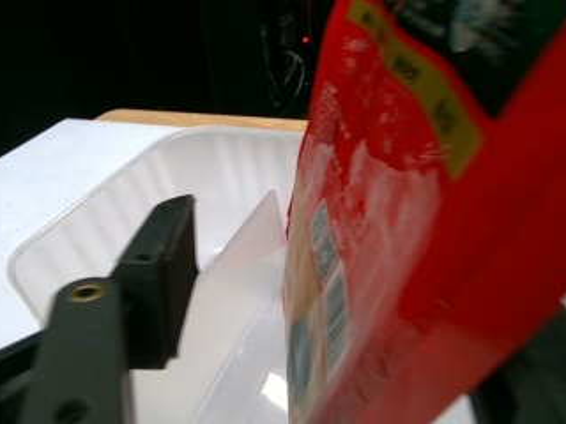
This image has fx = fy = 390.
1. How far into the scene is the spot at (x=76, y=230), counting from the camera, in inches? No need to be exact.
Roughly 7in from the viewpoint.
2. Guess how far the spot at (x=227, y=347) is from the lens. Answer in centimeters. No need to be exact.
Close to 19cm.
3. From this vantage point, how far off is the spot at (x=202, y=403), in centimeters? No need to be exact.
About 18cm.
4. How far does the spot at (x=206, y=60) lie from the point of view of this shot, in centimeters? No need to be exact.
139cm from the camera.
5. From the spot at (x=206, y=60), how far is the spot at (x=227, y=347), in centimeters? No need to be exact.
Looks like 137cm.
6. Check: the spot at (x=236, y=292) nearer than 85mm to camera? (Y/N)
N
